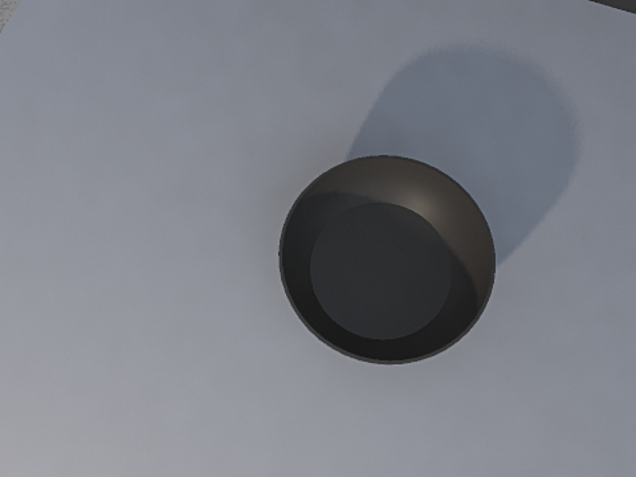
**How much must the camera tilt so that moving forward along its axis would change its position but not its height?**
73°

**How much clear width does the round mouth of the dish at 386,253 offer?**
14.1 cm

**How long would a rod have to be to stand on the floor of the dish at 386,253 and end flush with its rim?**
4.0 cm

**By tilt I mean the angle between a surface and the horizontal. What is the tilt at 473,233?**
71°

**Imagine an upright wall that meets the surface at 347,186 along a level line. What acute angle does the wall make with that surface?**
28°

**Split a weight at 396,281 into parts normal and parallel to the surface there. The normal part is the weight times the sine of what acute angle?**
90°

